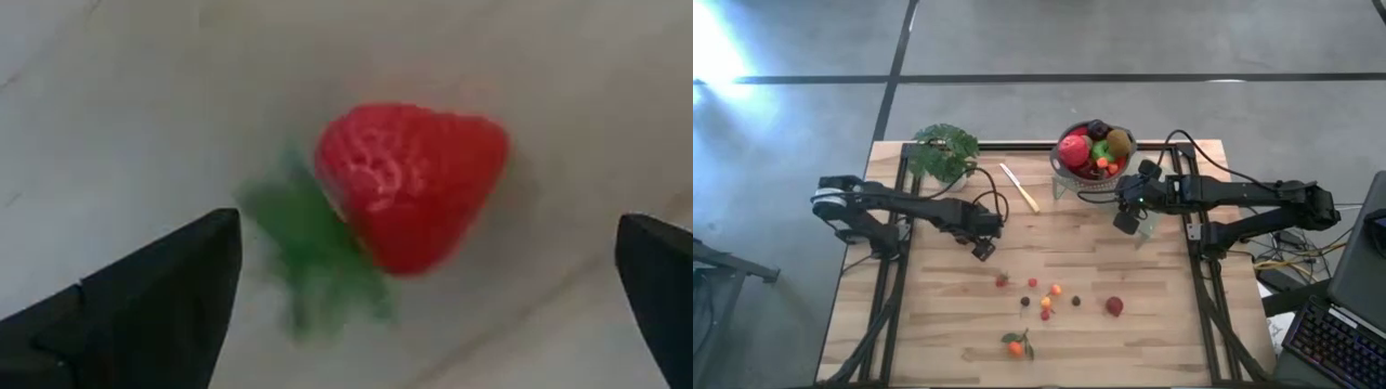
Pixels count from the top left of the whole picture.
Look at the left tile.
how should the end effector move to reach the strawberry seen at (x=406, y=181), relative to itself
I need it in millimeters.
5 mm to the left, 15 mm up and 8 mm back, gripper frame.
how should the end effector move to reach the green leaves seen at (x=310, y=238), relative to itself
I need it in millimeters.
25 mm to the left, 9 mm down and 14 mm forward, gripper frame.
